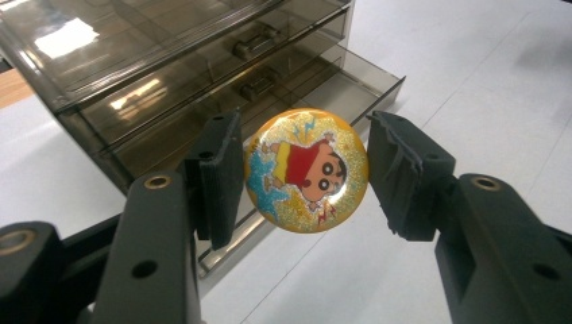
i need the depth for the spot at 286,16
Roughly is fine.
21 cm
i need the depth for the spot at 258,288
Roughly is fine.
18 cm
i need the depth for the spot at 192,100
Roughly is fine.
18 cm
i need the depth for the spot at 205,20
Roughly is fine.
18 cm
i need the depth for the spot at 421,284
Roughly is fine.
18 cm
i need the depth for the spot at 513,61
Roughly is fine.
32 cm
